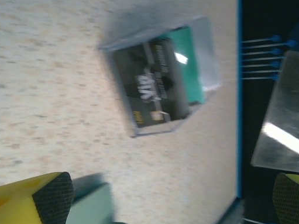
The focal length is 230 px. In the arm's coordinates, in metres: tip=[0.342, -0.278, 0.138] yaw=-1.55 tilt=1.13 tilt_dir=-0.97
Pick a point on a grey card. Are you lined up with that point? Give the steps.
Grey card: at (298, 108)
Going straight down, the gripper lands at: (15, 153)
Error right in the image ≈ 0.101 m
Error up in the image ≈ 0.033 m
Image right, in the arm's axes = (cos(yaw), sin(yaw)) = (cos(-1.55), sin(-1.55)) = (0.021, -1.000)
Image up, in the arm's axes = (-sin(yaw), cos(yaw)) = (1.000, 0.021)
Move = error right × image right + error up × image up = 0.101 × (0.021, -1.000) + 0.033 × (1.000, 0.021) = (0.035, -0.100) m
New position = tip + move = (0.342, -0.278) + (0.035, -0.100) = (0.377, -0.378) m
Length of the move = √(0.035² + (-0.100)²) = 0.106 m
Lined up (within 0.02 m)? 0.106 ≥ 0.02, so no
